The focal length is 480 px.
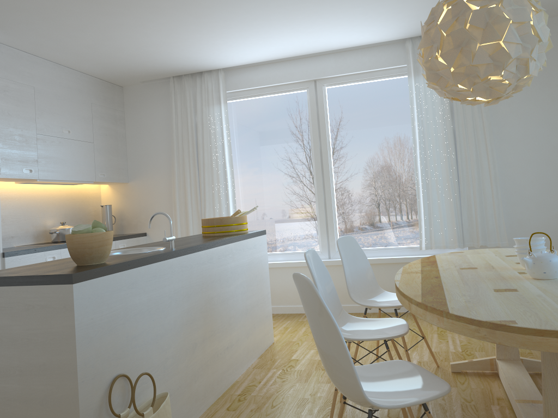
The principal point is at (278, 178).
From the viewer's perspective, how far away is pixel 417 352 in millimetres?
3520

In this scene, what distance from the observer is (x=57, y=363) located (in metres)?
1.84

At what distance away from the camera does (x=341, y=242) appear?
3.33m

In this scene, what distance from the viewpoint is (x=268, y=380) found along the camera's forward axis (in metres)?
3.20

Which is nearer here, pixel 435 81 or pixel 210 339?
pixel 435 81

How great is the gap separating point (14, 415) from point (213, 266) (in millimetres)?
1377

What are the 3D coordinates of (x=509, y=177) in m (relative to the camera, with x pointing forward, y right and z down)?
(4.55, 2.18, -0.01)

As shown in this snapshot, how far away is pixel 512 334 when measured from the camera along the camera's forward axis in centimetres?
149

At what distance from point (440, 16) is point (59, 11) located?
2730mm

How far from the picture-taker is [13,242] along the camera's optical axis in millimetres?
4519

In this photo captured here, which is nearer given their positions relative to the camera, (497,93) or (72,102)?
(497,93)

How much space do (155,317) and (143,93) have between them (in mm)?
3866

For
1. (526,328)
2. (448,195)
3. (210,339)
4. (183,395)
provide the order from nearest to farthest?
(526,328), (183,395), (210,339), (448,195)

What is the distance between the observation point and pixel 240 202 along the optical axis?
213 inches

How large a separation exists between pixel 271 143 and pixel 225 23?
1.62m

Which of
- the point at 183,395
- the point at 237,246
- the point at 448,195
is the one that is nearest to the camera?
the point at 183,395

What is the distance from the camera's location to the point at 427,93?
4713 millimetres

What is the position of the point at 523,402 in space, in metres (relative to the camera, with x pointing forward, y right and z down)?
(2.36, 1.20, 1.10)

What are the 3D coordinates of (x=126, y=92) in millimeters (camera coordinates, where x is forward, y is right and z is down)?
(5760, -1826, -1026)

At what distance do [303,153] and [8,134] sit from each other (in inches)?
110

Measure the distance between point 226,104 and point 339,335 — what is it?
4103 millimetres

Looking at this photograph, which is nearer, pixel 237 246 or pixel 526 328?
pixel 526 328

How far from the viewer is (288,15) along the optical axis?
397cm
